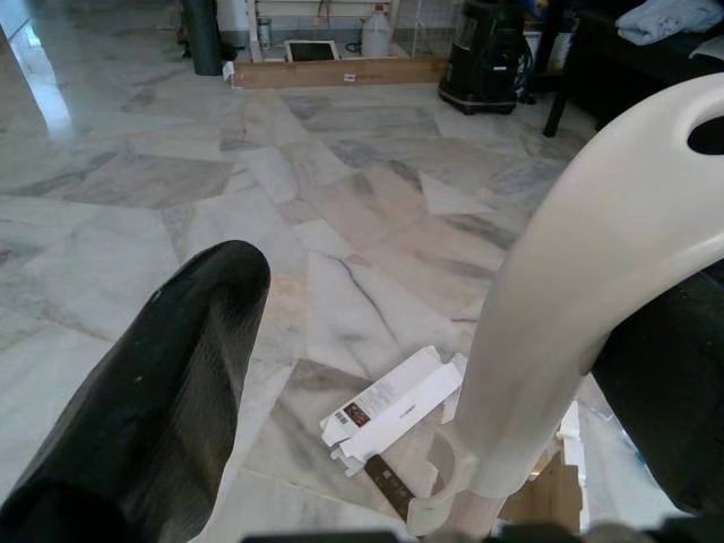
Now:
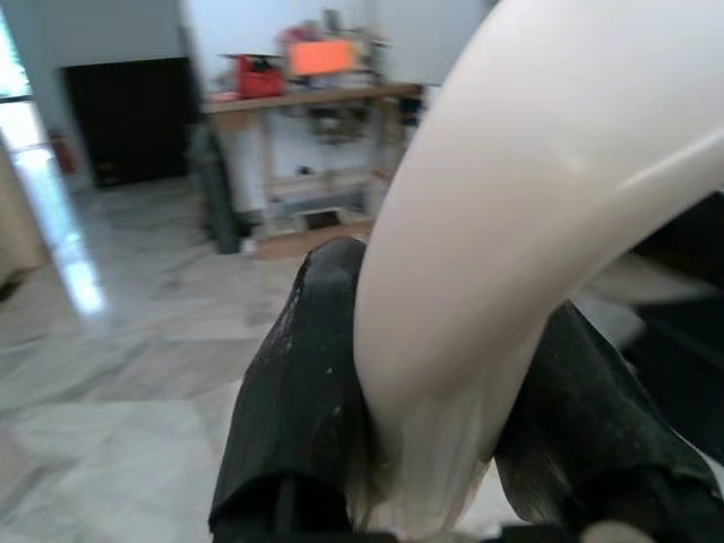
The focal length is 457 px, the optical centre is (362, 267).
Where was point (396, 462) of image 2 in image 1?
moved
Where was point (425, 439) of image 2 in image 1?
moved
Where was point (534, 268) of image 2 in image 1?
moved
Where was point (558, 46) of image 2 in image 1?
out of view
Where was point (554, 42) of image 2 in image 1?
out of view
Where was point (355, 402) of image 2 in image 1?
on the gripper
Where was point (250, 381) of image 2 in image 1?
on the gripper
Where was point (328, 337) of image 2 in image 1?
on the gripper
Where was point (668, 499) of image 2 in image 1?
on the gripper
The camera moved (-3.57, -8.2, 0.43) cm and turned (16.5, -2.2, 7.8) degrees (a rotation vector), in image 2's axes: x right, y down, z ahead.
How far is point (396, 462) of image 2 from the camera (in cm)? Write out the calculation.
Match in image 1: it moved, so can't triangulate
Estimated depth: about 6.7 cm
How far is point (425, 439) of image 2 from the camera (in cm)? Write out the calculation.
Match in image 1: it moved, so can't triangulate
Estimated depth: about 6.5 cm
